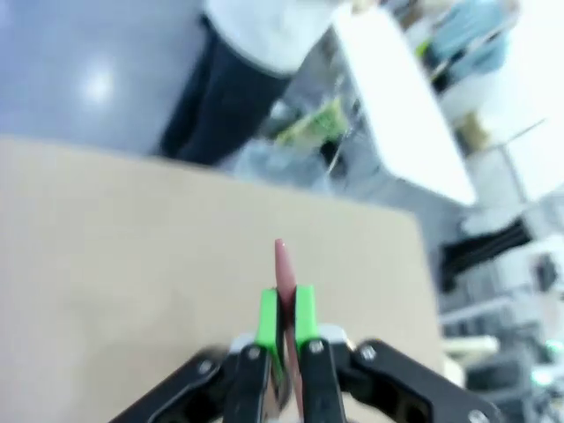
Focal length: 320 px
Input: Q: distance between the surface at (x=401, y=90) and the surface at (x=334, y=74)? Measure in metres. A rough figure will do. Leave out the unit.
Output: 1.8
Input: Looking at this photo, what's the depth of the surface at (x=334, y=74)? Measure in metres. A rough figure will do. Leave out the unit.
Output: 2.6
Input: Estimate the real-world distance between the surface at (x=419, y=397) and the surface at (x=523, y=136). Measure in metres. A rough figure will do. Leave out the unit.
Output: 4.2
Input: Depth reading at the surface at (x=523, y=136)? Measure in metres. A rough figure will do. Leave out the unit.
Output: 3.0
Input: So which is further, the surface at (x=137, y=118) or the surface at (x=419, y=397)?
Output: surface at (x=137, y=118)
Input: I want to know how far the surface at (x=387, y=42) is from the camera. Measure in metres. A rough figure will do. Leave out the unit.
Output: 1.2
